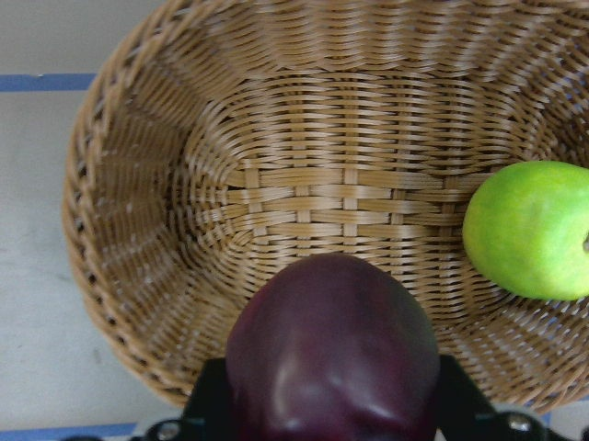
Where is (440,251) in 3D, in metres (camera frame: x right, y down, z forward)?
(0.097, 0.021, 0.288)

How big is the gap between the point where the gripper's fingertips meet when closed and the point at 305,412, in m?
0.050

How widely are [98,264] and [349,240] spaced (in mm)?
150

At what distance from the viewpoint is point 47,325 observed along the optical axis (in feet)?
0.928

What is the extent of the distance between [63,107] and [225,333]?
17.0cm

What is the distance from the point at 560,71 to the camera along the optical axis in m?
0.257

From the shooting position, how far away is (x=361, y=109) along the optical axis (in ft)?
0.881

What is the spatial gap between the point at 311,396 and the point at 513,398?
0.185 m

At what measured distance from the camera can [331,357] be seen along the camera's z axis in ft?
0.388

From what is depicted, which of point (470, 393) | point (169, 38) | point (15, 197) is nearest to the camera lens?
point (470, 393)

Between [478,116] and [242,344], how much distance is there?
22.4 cm

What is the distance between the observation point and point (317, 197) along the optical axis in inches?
10.81

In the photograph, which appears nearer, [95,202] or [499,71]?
[95,202]

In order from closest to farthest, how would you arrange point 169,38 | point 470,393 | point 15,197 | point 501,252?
point 470,393, point 169,38, point 501,252, point 15,197

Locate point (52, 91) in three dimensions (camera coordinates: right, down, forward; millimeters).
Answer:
(-146, -78, 256)

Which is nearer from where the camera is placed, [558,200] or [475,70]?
[558,200]

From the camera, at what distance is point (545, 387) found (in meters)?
0.243

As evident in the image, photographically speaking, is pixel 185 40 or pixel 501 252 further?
pixel 501 252

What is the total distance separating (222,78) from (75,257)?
127 millimetres

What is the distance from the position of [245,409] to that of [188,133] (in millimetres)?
189

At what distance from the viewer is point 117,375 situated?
29.4 cm

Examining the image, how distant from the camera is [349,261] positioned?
0.152 metres

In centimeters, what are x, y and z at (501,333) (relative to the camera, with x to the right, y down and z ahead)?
(13.5, 7.5, 28.2)

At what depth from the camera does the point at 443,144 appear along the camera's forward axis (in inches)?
10.85

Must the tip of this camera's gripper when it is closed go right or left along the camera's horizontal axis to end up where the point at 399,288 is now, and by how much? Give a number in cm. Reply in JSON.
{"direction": "right", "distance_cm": 2.4}

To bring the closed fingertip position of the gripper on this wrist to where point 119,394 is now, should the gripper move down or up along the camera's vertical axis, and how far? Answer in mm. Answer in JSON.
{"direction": "down", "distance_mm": 63}

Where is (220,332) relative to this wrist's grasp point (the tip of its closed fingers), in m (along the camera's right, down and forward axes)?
(-0.059, 0.012, 0.105)
